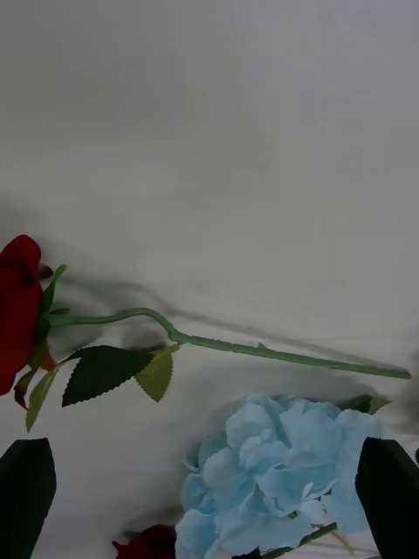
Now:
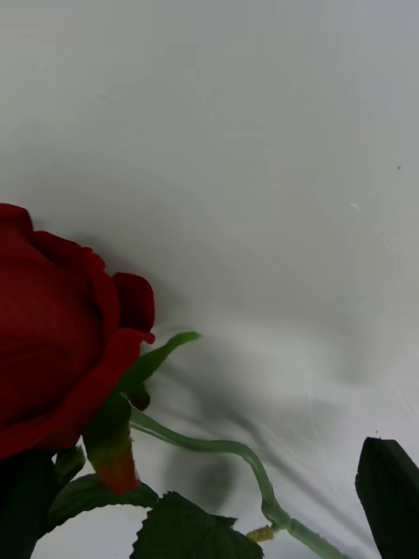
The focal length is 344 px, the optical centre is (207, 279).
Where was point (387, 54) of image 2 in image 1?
[91, 12]
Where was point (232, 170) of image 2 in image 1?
[38, 100]
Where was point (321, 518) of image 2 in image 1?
[194, 321]
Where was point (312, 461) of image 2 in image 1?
[169, 280]
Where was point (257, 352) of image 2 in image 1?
[102, 214]
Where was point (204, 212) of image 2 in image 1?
[32, 131]
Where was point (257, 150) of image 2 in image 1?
[46, 84]
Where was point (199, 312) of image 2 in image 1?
[56, 198]
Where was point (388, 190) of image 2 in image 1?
[127, 88]
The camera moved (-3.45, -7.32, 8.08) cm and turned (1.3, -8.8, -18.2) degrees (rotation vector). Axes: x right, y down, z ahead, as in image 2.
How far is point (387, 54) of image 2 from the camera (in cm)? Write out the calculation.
Same point in image 1: (91, 12)
Lens distortion: too large to triangulate
Depth ≈ 8.8 cm
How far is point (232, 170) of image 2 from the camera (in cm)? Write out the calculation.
Same point in image 1: (38, 100)
Lens distortion: small
Without the rotation = (38, 100) rotated by (-1.3, 8.8, 18.2) degrees = (158, 85)
Parallax in y = 85 − 170 = -85 px
Pixels from centre = 85 − 279 = -194 px
Depth = (focal length × move down − pixels from centre × move ahead) ÷ parallax = (344 × (-7.32) − (-194) × 8.08) ÷ (-85) = (-2518.08 − (-1567.52)) ÷ (-85) = -950.56 ÷ (-85) = 11.2 cm
